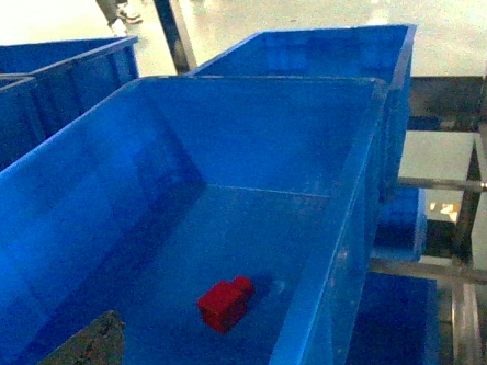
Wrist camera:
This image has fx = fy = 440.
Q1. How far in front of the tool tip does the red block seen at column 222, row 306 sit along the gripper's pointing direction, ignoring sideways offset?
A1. Around 25.5 cm forward.

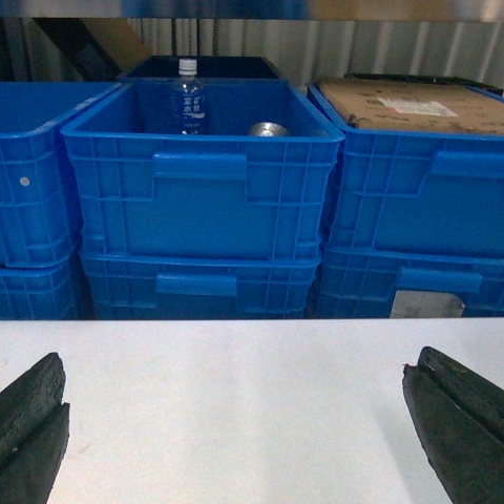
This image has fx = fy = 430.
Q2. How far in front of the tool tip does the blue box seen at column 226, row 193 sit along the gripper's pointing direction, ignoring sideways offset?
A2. Around 38.4 cm forward.

